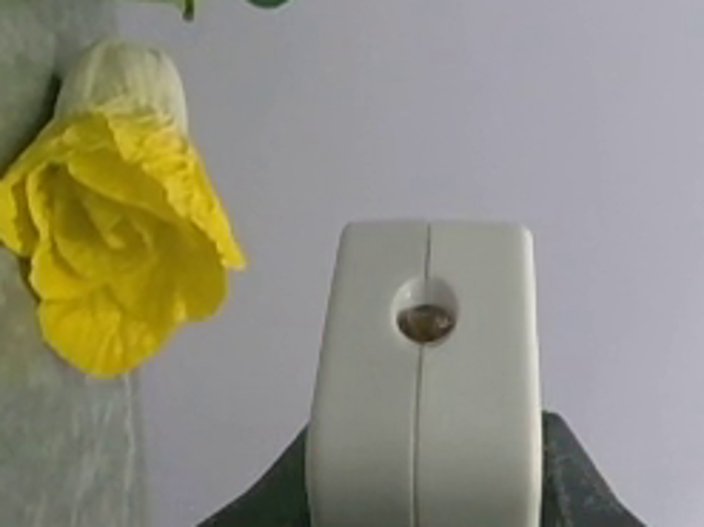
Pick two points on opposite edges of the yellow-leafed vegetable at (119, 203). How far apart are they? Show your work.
Actual size ~ 10.7 cm
Edges: (17, 255), (200, 163)
Size in the image = sqrt((200 - 17)**2 + (255 - 163)**2) = 205 px
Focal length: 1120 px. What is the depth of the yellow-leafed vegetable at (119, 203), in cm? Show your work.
Distance from the camera = focal length * actual size / size in the image = 1120 * 10.7 / 205 = 58.5 cm
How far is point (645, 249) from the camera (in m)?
0.90
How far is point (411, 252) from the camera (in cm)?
10.8
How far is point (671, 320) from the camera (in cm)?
89.3
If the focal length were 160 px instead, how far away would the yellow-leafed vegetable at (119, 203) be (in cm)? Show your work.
Distance from the camera = focal length * actual size / size in the image = 160 * 10.7 / 205 = 8.4 cm
